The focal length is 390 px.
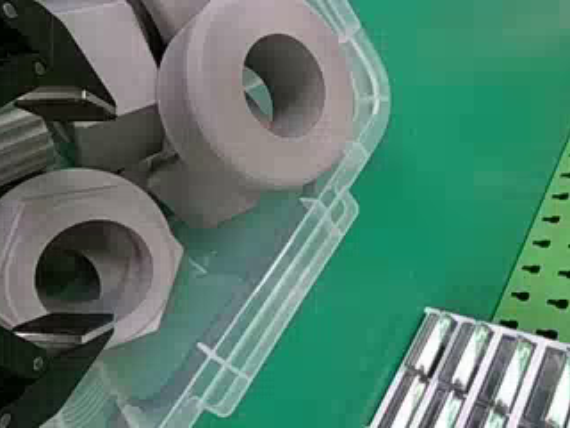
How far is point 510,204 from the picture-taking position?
601 millimetres

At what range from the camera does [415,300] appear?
1.568ft

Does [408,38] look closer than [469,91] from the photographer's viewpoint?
Yes

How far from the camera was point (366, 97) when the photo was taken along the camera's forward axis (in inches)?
8.98

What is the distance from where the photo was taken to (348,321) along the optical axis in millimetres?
415

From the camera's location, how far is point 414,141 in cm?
46.9

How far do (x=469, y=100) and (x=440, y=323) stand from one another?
1.009 feet

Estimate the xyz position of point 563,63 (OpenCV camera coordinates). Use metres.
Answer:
(0.507, -0.274, 0.696)

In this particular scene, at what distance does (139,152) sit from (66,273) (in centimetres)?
8.9

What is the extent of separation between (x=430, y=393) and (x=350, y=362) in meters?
0.090

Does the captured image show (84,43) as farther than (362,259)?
No

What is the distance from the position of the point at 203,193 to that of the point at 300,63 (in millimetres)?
92

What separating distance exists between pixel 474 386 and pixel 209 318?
32.3 centimetres

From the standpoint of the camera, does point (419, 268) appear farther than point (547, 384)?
Yes

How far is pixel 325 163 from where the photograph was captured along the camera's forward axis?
0.203 m

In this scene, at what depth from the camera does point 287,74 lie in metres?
0.215

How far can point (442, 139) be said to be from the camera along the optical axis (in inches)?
19.70

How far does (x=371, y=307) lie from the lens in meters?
0.434

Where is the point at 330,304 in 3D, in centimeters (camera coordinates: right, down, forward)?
(4.7, 9.4, 40.0)

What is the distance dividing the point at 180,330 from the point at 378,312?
0.293 metres

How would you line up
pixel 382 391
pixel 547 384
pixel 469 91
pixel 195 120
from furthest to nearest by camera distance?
1. pixel 469 91
2. pixel 382 391
3. pixel 547 384
4. pixel 195 120

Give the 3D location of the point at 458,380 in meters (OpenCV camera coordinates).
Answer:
(0.180, 0.173, 0.394)

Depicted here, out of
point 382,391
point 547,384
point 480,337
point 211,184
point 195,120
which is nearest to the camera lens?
point 195,120
